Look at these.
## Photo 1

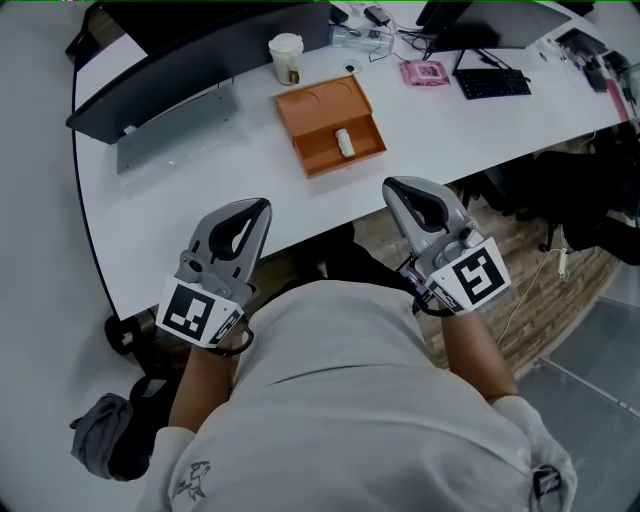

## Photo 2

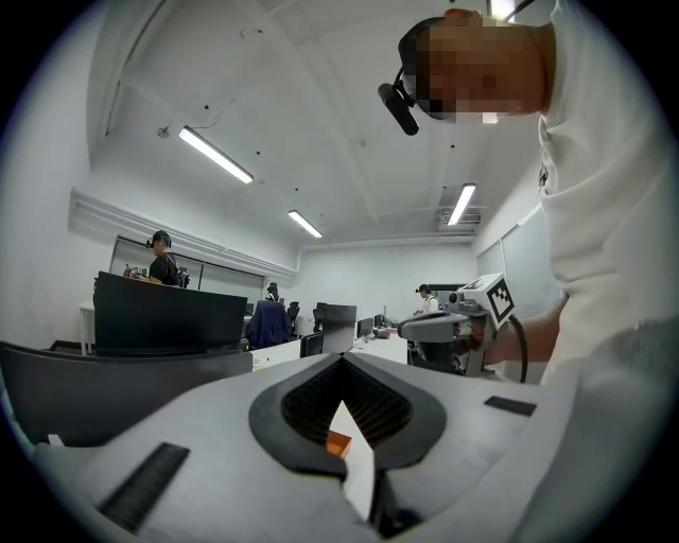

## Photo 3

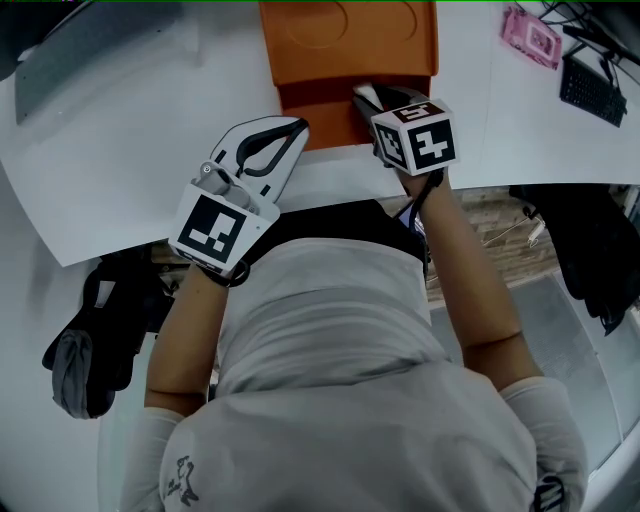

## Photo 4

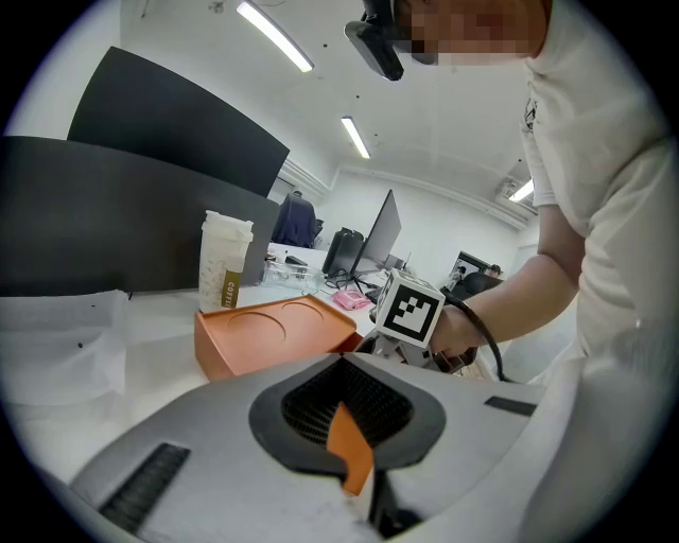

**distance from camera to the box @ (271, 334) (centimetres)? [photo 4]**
21

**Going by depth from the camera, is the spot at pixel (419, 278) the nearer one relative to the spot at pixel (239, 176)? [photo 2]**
no

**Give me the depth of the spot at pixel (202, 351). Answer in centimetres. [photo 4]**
16

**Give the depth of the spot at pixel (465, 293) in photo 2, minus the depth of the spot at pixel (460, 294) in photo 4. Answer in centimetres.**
-79

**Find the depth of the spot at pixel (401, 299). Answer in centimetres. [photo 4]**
16

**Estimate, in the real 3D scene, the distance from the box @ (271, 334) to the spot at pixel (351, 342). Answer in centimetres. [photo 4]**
17

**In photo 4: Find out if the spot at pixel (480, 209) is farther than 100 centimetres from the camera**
yes

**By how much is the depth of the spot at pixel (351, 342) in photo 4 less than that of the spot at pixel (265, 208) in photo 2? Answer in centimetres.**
332

